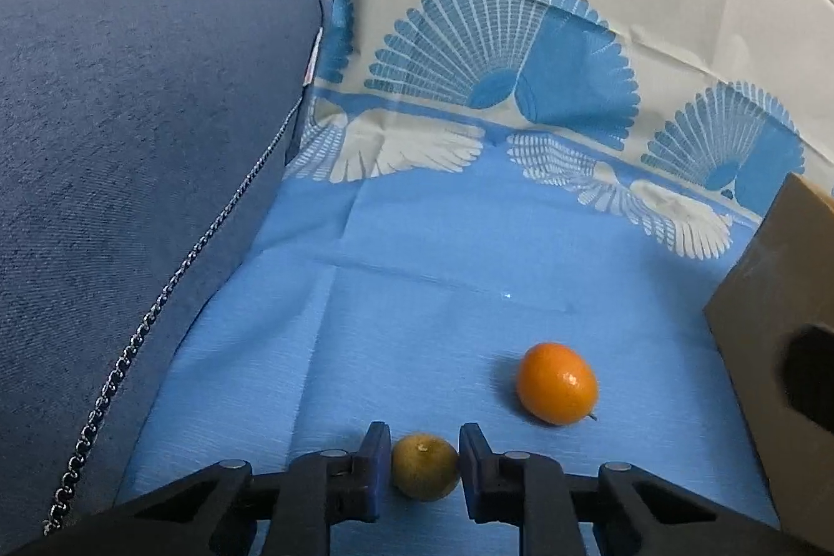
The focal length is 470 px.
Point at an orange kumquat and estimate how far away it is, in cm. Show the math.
Location: (557, 382)
Edges: (539, 420), (574, 351)
Size in pixels = √((574 - 539)² + (420 - 351)²) = 77 px
Real size ≈ 3.6 cm
Depth = focal length × real size / size in pixels = 470 × 3.6 / 77 = 22.0 cm
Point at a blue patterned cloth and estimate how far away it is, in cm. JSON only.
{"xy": [441, 291], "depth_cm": 26.3}
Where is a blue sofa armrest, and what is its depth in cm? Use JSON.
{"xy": [97, 153], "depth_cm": 10.9}
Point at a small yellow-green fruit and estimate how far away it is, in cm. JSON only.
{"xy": [425, 467], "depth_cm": 15.2}
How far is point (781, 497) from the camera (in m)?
0.197
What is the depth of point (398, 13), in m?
0.356
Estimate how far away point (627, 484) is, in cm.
8.6
